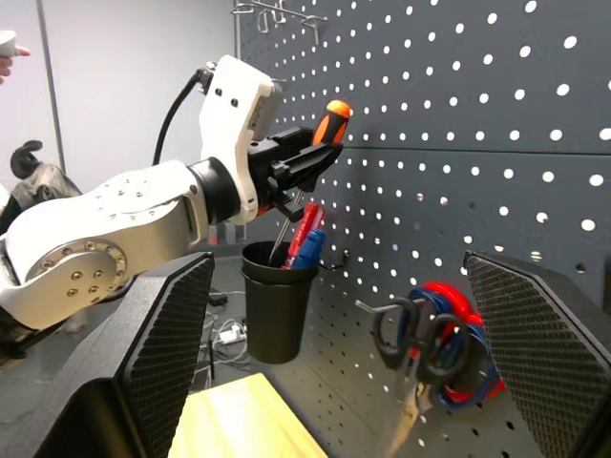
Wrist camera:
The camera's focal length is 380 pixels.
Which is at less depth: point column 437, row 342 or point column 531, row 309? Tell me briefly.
Point column 531, row 309 is nearer.
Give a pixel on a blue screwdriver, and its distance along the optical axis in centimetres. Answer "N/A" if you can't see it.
column 307, row 239, 39.4 centimetres
